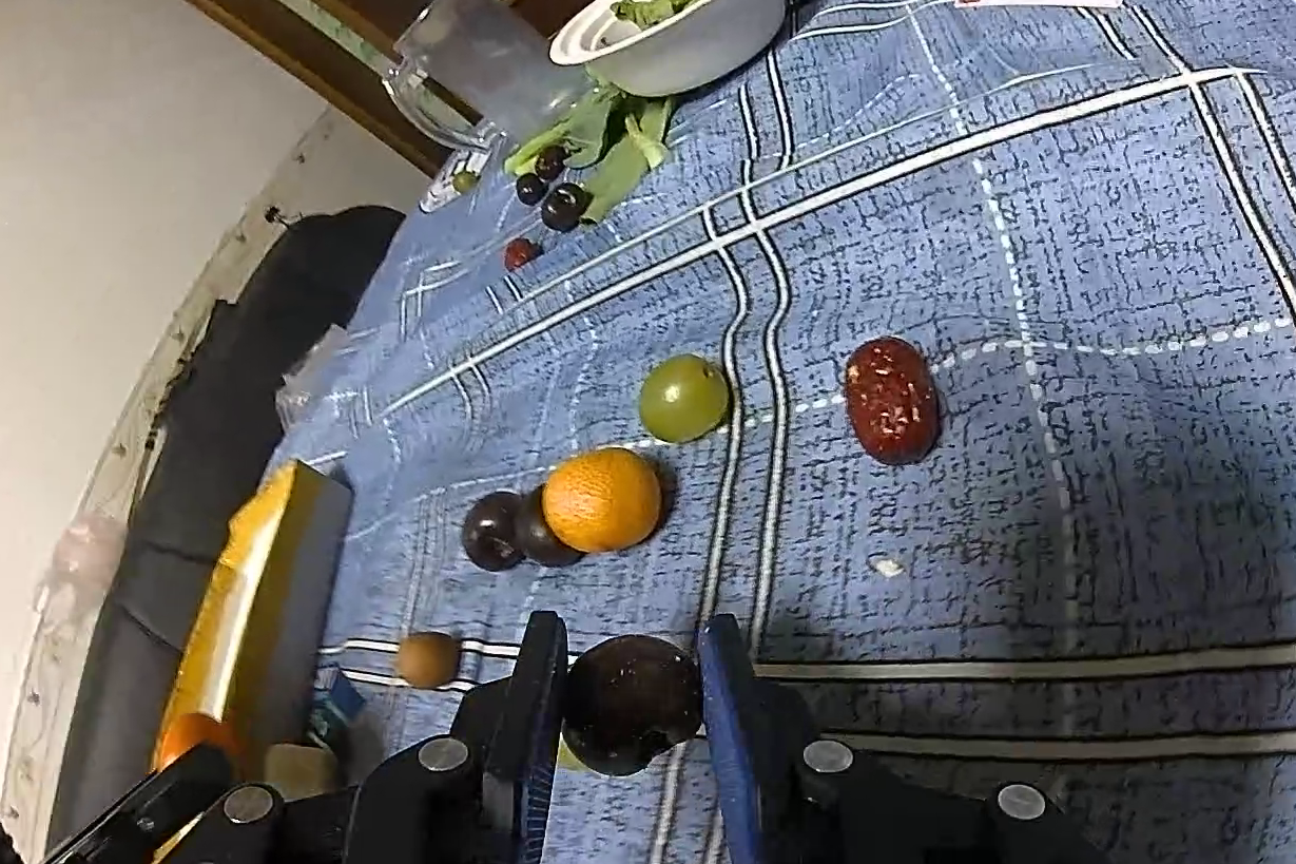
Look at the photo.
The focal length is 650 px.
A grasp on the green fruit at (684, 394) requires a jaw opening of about 2.7 centimeters.
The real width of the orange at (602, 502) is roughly 3.3 centimeters.
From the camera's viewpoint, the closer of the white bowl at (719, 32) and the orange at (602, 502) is the orange.
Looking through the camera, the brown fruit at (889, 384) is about 13.2 centimeters away.
